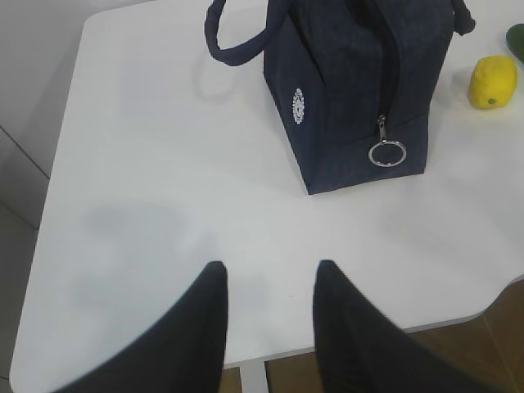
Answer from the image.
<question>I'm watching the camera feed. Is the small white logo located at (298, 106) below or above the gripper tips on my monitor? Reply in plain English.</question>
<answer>In the picture, the small white logo located at (298, 106) is above the gripper tips.</answer>
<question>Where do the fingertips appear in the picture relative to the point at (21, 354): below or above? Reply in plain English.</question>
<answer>The fingertips appear above the point at (21, 354) in the picture.</answer>
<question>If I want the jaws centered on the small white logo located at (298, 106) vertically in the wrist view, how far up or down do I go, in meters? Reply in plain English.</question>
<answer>Move 0.001 metres up.</answer>
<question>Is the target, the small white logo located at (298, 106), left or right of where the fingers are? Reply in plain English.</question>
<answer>That's right.</answer>
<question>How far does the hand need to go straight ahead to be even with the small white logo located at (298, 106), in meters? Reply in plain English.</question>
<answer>Close to 0.314 metres.</answer>
